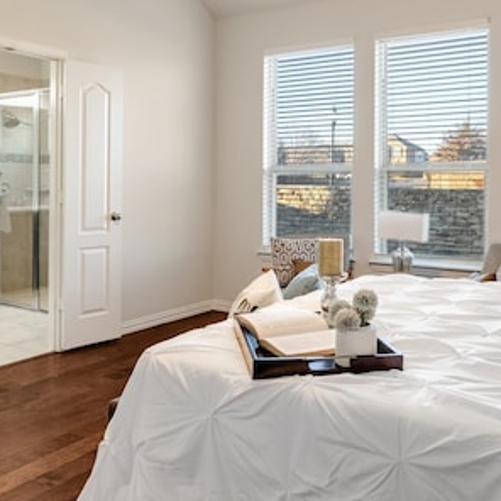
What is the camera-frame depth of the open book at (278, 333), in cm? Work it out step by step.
Edges: (238, 324), (325, 321)
Physical span across the view ~ 27.3 cm
Span in the image = sqrt((325 - 238)**2 + (324 - 321)**2) = 87 px
Focal length ~ 560 px
Distance from the camera = focal length * physical span / span in the image = 560 * 27.3 / 87 = 175.7 cm
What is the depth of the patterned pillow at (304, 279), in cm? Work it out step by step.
Edges: (282, 291), (319, 275)
Physical span across the view ~ 26.8 cm
Span in the image = sqrt((319 - 282)**2 + (291 - 275)**2) = 40 px
Distance from the camera = focal length * physical span / span in the image = 560 * 26.8 / 40 = 375.2 cm
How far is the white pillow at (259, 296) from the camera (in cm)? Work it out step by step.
Edges: (229, 310), (281, 290)
Physical span across the view ~ 23.6 cm
Span in the image = sqrt((281 - 229)**2 + (310 - 290)**2) = 56 px
Distance from the camera = focal length * physical span / span in the image = 560 * 23.6 / 56 = 236.0 cm
